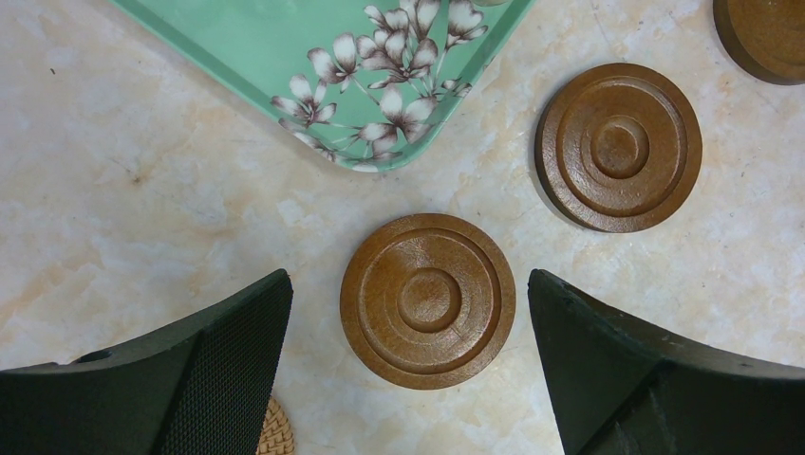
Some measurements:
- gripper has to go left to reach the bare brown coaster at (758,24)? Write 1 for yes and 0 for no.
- 0
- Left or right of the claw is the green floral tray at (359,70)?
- Left
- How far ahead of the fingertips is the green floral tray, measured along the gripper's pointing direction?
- 157 mm
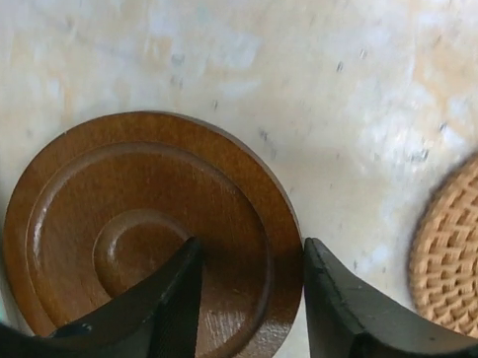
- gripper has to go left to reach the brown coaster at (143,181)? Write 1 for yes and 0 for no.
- 1
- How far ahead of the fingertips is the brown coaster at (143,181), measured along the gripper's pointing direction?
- 15 mm
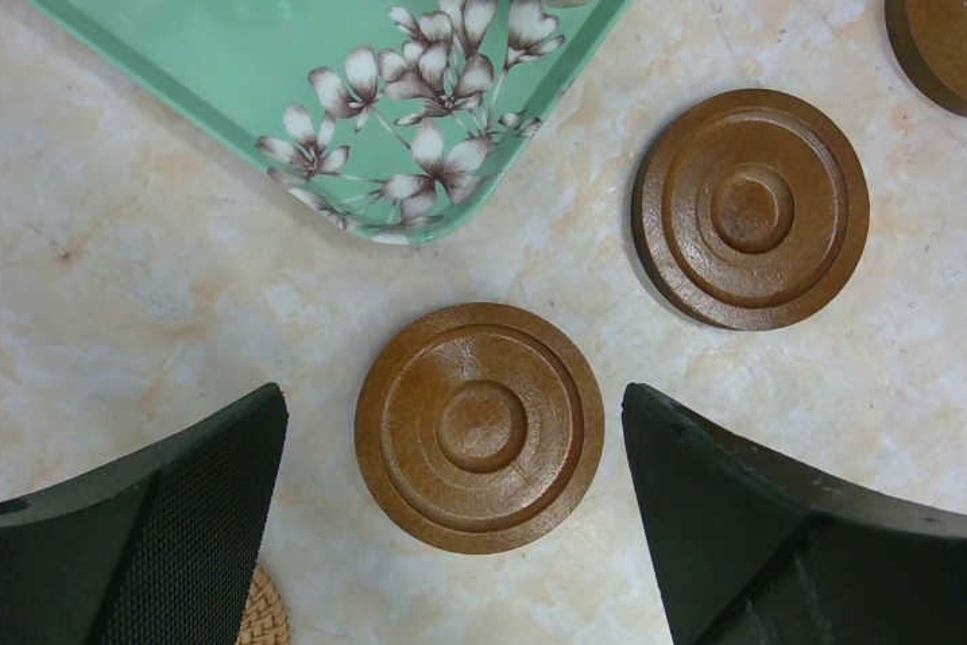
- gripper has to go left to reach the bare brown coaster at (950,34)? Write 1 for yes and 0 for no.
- 0
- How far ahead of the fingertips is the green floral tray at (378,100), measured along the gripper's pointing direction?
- 156 mm
